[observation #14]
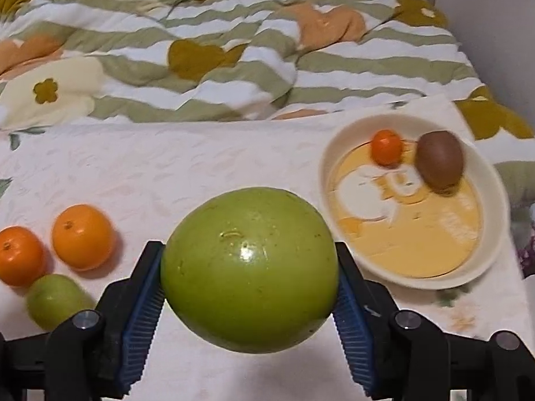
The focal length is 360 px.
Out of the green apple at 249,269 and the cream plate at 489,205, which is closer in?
the green apple
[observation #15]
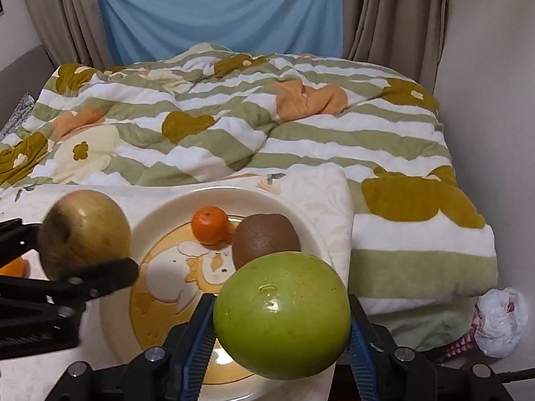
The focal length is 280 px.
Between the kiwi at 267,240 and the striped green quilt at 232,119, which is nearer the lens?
the kiwi
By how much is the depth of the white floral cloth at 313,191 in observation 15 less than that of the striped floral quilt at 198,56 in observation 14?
45.9 cm
